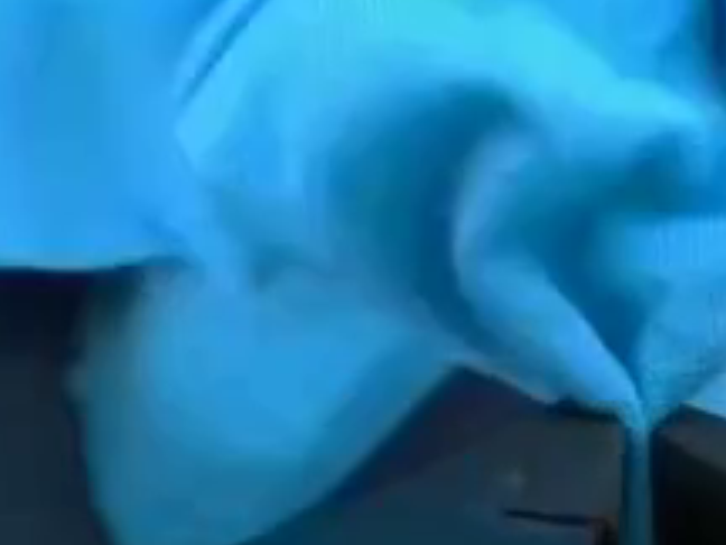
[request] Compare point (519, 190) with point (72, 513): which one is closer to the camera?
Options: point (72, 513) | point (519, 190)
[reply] point (519, 190)
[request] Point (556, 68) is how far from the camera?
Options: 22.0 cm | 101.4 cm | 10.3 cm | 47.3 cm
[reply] 10.3 cm
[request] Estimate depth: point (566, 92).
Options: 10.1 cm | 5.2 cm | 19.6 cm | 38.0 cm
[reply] 10.1 cm
